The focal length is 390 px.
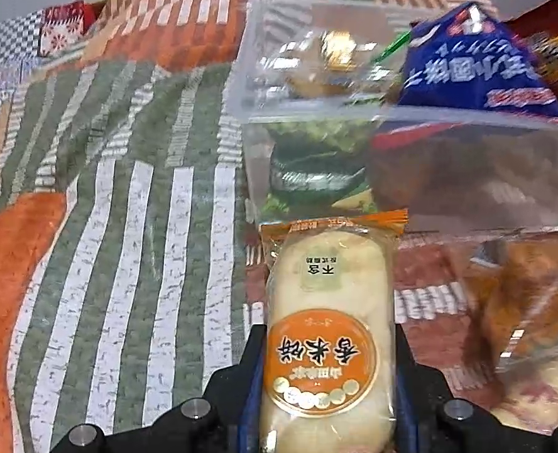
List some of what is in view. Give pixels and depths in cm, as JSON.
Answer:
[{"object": "orange rice-cracker packet", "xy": [329, 335], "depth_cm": 9.8}]

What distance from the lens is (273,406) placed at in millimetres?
89

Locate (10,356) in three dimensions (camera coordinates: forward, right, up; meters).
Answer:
(0.133, -0.120, -0.054)

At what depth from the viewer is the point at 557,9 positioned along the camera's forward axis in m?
0.148

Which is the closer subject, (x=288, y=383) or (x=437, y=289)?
(x=288, y=383)

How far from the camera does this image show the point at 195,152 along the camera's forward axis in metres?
0.223

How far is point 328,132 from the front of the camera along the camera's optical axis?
13.8 cm

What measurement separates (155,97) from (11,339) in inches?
6.96

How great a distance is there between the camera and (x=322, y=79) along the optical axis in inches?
6.30

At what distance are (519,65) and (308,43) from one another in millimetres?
99

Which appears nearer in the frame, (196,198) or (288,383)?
(288,383)

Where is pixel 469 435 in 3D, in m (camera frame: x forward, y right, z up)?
(0.063, 0.037, -0.042)

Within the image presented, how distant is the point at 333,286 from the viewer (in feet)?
0.355

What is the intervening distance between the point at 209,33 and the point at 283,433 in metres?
0.415

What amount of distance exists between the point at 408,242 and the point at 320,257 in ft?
0.266

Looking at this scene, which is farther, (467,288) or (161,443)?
(467,288)

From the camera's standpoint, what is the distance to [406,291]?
0.160 meters

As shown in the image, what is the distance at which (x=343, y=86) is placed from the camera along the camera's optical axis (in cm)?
16.2
